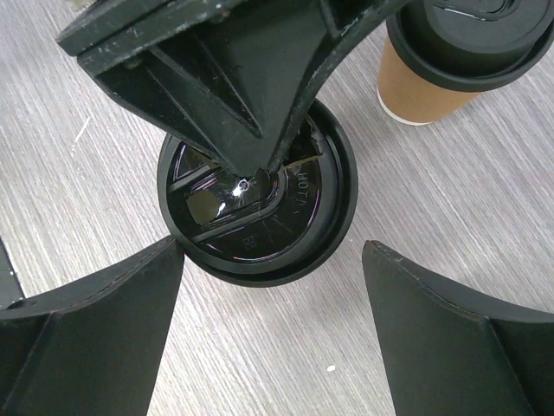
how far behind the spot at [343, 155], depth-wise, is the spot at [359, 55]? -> 14.4 centimetres
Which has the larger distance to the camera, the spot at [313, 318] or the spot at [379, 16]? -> The spot at [313, 318]
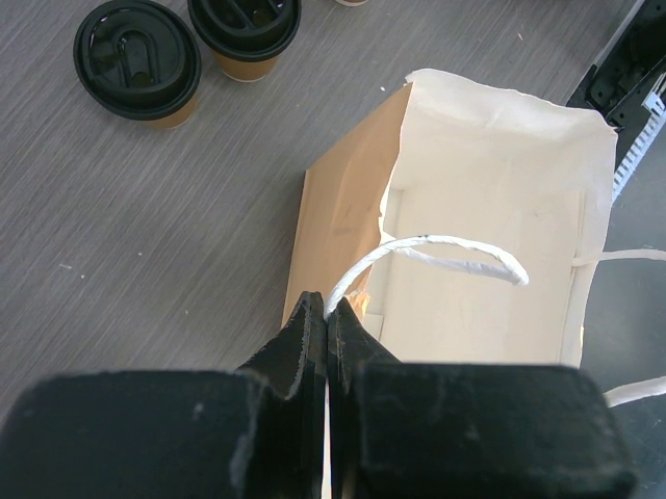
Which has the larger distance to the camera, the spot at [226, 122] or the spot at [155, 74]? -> The spot at [226, 122]
